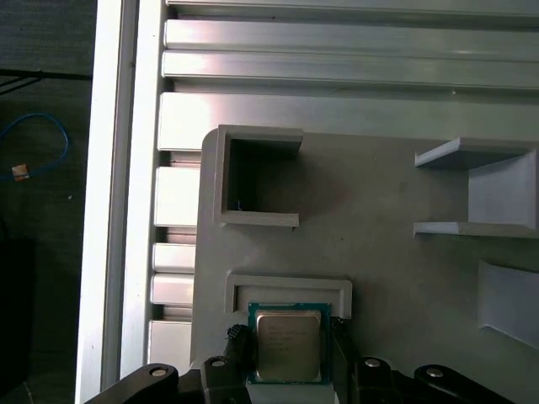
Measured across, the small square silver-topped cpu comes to 28 mm.
